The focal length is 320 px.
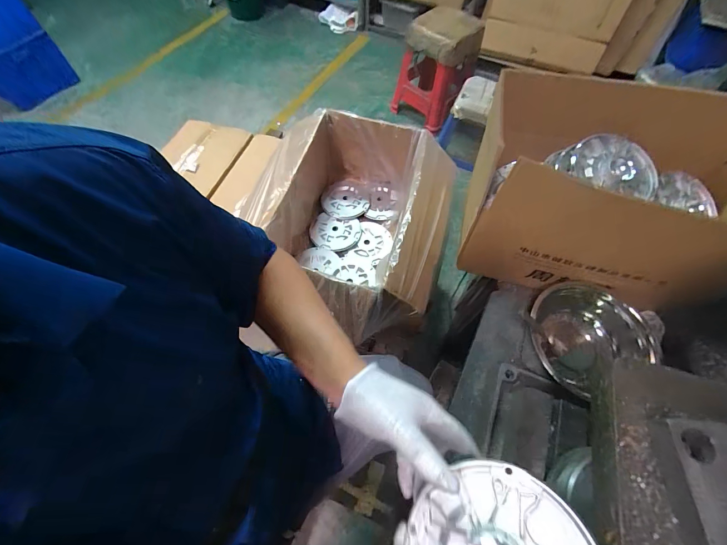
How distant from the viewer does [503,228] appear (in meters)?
0.62

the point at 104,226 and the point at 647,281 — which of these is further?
the point at 647,281

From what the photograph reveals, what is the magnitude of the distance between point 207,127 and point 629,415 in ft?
4.01

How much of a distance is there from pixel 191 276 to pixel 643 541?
42.2 centimetres

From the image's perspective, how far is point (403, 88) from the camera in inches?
72.04

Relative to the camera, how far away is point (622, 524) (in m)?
0.27

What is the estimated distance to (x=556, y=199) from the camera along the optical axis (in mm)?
522

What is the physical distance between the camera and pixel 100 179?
0.20 meters

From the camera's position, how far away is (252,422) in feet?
1.08

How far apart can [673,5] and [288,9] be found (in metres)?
2.22

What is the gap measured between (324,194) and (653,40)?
2030 millimetres

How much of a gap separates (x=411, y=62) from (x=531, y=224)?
1.47m

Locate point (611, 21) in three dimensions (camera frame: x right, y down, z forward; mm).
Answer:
(1268, -1284, 1669)

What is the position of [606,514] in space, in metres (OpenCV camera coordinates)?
(0.209, 0.208, 0.282)

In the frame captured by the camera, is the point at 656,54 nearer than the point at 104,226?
No

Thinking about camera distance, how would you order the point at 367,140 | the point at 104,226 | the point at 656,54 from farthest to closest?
the point at 656,54
the point at 367,140
the point at 104,226

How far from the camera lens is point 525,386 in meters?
0.58

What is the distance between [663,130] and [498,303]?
0.43 meters

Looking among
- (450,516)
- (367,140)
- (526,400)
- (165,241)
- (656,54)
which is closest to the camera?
(165,241)

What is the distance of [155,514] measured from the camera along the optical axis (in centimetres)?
21.6

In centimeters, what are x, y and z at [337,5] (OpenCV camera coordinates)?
(-18.3, -188.1, 226.1)

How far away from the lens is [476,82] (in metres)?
1.50

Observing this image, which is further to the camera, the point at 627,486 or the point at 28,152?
the point at 627,486
